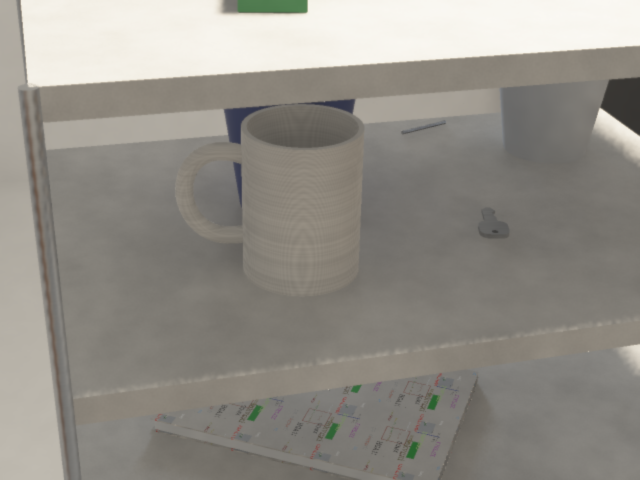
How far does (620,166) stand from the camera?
750 millimetres

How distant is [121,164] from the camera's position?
735 mm

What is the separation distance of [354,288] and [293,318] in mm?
46

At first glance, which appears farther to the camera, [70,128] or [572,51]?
[70,128]

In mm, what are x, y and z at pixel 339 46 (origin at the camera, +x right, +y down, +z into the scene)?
(9, -87, 480)

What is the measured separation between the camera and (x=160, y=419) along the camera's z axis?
716mm

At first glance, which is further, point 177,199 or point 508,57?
point 177,199

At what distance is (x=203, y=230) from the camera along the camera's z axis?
59.4 cm

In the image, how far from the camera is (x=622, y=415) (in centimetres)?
74.7

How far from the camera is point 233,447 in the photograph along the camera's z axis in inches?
27.76

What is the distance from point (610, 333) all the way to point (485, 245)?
103 mm

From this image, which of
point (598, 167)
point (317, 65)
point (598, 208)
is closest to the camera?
point (317, 65)

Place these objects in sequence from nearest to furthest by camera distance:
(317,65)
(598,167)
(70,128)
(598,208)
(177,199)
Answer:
(317,65), (177,199), (598,208), (598,167), (70,128)

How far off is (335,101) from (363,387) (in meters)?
0.227

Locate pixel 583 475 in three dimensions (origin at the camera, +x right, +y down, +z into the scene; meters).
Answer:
(0.171, 0.152, 0.690)

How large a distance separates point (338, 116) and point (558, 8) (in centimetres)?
13.2

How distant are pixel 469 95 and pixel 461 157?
11.986ft

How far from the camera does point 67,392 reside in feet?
1.609

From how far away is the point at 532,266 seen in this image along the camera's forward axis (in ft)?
2.030

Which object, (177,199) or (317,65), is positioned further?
(177,199)

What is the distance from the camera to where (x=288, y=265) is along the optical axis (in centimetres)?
57.5

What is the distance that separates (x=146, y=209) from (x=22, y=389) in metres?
2.352

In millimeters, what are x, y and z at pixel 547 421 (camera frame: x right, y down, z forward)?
(158, 126, 739)
